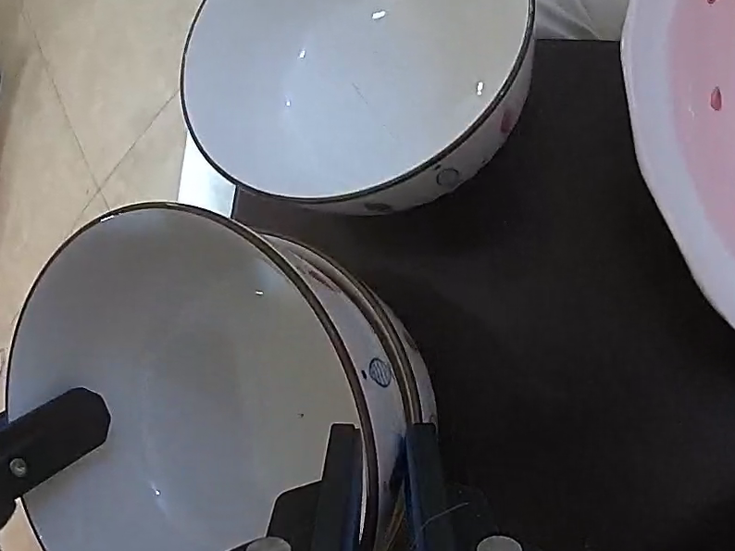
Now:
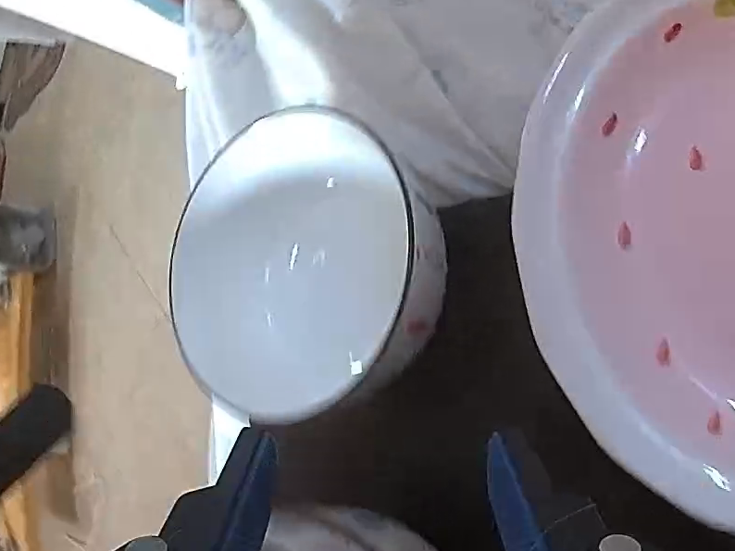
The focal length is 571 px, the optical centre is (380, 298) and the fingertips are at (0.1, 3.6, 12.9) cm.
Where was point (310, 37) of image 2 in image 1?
out of view
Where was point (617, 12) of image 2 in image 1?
out of view
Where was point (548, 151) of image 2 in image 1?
out of view
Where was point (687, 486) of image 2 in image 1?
out of view
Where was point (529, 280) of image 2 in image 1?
[638, 106]
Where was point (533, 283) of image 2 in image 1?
[641, 110]
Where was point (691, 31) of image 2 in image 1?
out of view
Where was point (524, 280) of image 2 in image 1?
[632, 105]
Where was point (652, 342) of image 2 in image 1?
out of view
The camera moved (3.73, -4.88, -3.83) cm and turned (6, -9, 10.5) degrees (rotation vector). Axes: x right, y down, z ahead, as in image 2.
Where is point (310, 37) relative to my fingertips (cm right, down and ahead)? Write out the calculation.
In image 1: out of view, so can't triangulate
Depth ~ 27.0 cm
Right of the camera ~ -3.6 cm
Down from the camera ~ -13.4 cm
Offset = (right, down, depth) - fingertips = (-3.6, -13.4, 27.0) - (0.1, 3.6, 12.9) = (-3.7, -17.0, 14.1) cm
Between the fingers? no
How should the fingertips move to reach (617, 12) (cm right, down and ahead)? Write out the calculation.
In image 1: out of view, so can't triangulate
Depth ~ 17.3 cm
Right of the camera ~ 8.5 cm
Down from the camera ~ -10.2 cm
Offset = (right, down, depth) - fingertips = (8.5, -10.2, 17.3) - (0.1, 3.6, 12.9) = (8.4, -13.8, 4.4) cm
Between the fingers? no
